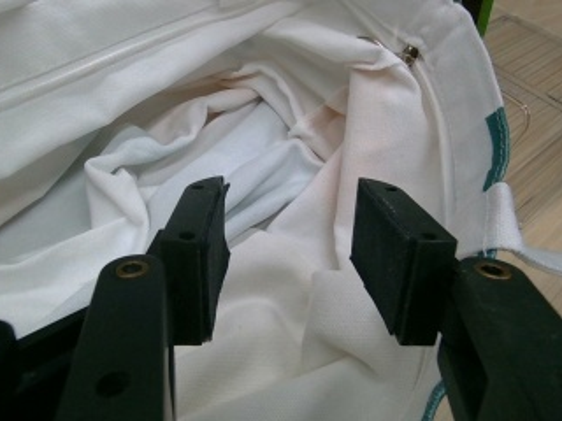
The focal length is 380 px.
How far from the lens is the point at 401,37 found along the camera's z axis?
202 mm

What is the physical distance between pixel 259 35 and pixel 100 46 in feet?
0.29

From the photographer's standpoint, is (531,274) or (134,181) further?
(531,274)

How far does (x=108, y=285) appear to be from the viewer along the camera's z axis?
0.222 feet

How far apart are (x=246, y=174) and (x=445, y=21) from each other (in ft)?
0.40

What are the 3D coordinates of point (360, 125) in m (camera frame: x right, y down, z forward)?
(0.040, -0.043, 0.196)

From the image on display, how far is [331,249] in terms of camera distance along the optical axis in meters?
0.19

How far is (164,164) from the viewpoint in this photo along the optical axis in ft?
0.67

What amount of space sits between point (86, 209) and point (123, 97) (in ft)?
0.20

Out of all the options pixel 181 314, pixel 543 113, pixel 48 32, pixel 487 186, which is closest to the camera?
pixel 181 314

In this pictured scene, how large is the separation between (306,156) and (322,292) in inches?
3.65

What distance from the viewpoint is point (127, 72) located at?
187 millimetres

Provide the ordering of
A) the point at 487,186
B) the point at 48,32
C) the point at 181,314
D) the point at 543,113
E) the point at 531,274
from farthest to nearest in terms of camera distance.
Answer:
the point at 543,113 → the point at 531,274 → the point at 48,32 → the point at 487,186 → the point at 181,314

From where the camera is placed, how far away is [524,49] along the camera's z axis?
36.2 cm

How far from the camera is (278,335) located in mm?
164

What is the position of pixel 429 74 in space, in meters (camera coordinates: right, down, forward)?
(0.073, -0.067, 0.190)

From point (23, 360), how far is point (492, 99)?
17.0 cm

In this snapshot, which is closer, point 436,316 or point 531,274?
point 436,316

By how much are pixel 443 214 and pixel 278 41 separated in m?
0.14

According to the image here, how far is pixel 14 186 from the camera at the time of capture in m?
0.18

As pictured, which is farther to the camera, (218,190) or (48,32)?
(48,32)

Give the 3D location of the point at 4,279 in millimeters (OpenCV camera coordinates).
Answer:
(-114, 29, 151)

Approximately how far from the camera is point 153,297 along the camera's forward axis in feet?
0.21
